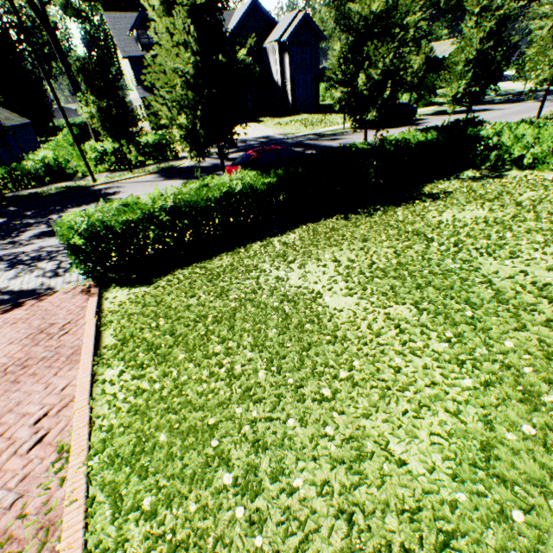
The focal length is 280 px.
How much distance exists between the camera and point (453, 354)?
11.3 ft

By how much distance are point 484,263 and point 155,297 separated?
6694 mm

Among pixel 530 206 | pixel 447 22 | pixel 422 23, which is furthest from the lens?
pixel 447 22

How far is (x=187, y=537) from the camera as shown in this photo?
232cm

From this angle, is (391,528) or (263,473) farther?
(263,473)

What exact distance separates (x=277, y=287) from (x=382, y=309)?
2022 millimetres

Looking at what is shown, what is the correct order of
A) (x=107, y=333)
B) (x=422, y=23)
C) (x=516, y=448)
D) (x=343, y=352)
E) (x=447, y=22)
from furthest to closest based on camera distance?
(x=447, y=22) → (x=422, y=23) → (x=107, y=333) → (x=343, y=352) → (x=516, y=448)

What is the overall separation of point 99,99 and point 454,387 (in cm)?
2142

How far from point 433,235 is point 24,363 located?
869 centimetres

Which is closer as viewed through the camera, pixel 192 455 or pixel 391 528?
pixel 391 528

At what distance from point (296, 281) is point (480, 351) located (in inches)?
128

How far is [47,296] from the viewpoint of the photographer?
23.8 ft

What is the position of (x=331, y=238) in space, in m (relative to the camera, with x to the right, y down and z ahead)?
(1.47, -1.00, 7.39)

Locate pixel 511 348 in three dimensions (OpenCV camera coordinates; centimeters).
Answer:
(277, 85, 326)

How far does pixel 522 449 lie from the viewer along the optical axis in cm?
231

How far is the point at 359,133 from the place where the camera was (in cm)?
2273

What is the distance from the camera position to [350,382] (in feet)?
11.2

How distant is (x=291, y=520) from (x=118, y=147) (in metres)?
23.2

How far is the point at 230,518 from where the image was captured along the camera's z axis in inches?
91.3

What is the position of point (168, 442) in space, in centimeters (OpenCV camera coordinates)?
(-120, 185, 308)

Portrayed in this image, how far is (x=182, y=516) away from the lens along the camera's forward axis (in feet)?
8.18

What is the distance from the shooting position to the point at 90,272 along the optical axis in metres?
7.27

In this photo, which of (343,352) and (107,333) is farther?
(107,333)
